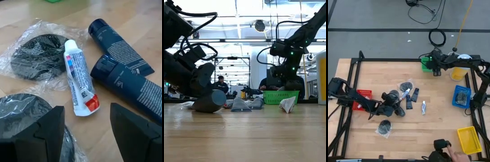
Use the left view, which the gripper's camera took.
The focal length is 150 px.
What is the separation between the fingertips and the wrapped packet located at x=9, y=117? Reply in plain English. The straight-line distance between the gripper tips and the wrapped packet located at x=9, y=117 is 63 millimeters.
